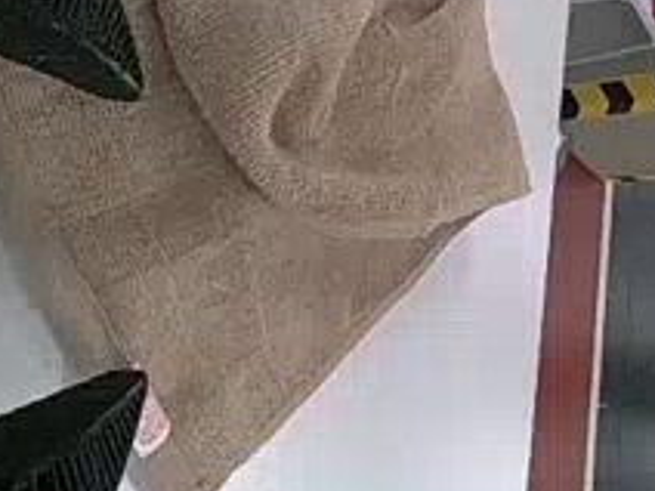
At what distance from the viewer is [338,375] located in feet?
1.067

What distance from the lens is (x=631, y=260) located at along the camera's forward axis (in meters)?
3.278

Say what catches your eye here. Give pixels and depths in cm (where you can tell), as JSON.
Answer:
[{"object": "tag", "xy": [149, 424]}, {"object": "towel", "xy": [242, 282], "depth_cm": 26.0}]

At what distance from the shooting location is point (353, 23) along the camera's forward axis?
22.5 cm

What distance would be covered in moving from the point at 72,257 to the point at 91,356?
0.033 metres

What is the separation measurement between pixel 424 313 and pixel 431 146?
0.423ft

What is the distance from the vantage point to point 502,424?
45.0 cm

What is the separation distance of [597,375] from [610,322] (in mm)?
280

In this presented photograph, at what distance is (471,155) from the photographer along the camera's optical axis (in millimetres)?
302

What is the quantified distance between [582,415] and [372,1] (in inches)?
111.88

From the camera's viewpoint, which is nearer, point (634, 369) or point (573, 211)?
point (573, 211)

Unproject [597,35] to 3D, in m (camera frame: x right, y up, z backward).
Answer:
(0.936, 0.728, -2.221)

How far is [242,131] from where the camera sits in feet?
0.703

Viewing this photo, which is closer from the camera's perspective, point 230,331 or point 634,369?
point 230,331

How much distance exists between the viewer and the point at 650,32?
1.974m

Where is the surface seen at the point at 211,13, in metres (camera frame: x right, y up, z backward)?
(-0.036, 0.072, -0.212)

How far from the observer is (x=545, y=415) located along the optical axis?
244.1 centimetres

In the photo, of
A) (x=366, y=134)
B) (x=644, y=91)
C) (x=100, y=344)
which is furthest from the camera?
(x=644, y=91)
